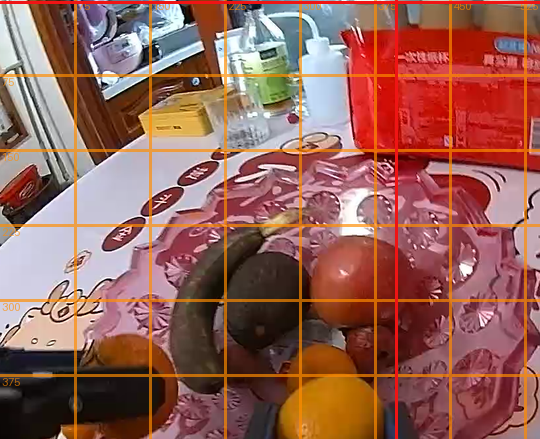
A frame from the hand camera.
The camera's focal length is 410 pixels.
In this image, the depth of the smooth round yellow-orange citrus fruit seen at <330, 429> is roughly 9.6 centimeters.
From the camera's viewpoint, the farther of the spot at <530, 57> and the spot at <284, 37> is the spot at <284, 37>.
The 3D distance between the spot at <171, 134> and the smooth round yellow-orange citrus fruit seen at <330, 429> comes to 69.4 centimeters.
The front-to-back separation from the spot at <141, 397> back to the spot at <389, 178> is 17.3 centimeters.
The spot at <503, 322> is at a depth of 18.2 centimeters.
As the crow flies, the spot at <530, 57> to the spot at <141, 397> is 41.8 centimeters.
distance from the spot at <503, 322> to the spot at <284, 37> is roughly 57.2 centimeters
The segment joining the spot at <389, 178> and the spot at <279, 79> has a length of 39.1 centimeters.
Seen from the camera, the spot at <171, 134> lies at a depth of 72.6 centimeters.
